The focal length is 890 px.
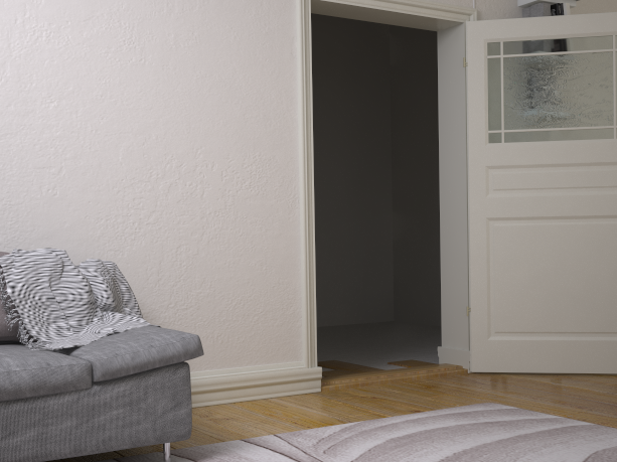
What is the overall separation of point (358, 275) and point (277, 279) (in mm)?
4344

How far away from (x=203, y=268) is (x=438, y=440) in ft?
5.31

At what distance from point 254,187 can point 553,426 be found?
1.99 m

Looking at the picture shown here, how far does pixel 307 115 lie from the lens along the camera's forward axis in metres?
4.95

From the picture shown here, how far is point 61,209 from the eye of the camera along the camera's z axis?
14.0 ft

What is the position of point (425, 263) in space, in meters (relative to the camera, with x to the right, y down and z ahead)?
(1.17, 0.32, 8.86)

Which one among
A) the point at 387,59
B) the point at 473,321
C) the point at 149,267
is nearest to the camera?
the point at 149,267

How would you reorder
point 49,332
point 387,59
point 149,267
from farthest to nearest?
1. point 387,59
2. point 149,267
3. point 49,332

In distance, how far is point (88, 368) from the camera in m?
3.16

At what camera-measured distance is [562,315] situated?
17.4 ft

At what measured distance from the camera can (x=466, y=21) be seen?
549 cm

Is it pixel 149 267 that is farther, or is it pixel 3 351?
pixel 149 267

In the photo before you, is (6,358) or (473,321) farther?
(473,321)

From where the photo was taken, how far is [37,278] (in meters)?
3.72

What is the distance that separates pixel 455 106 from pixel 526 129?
0.49 metres

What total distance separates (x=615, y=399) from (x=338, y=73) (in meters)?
5.33

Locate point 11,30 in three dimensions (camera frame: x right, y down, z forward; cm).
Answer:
(-135, -91, 419)

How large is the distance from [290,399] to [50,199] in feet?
5.24

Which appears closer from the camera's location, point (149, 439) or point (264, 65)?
point (149, 439)

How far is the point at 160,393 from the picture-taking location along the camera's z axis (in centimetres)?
329

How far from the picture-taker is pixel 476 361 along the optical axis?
543 cm

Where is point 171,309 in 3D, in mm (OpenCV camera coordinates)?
(-689, 398, 4540)

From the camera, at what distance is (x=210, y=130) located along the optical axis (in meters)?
4.67
